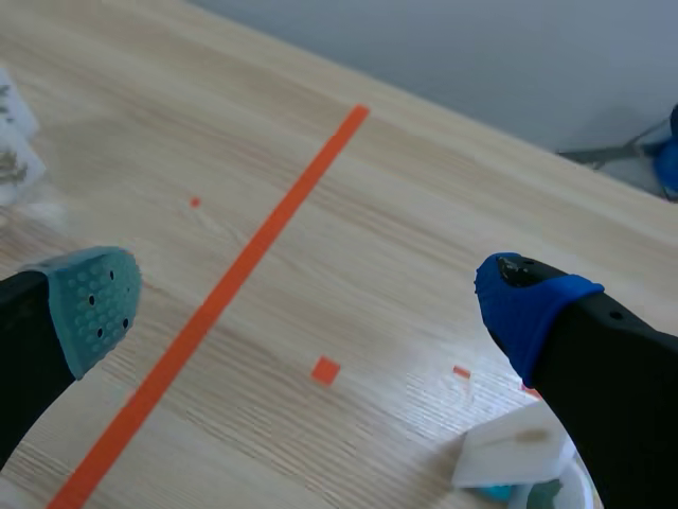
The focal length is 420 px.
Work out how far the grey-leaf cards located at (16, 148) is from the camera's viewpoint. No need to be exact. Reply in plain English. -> The camera is 38 centimetres from the grey-leaf cards located at (16, 148).
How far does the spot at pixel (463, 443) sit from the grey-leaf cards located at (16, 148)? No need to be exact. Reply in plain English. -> It's about 48 centimetres.
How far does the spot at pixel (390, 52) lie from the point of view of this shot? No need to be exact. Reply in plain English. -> Depth: 106 centimetres.
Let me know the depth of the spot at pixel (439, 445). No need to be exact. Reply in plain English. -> 33 centimetres from the camera.
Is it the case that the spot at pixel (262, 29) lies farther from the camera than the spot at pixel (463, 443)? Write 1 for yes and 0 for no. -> 1
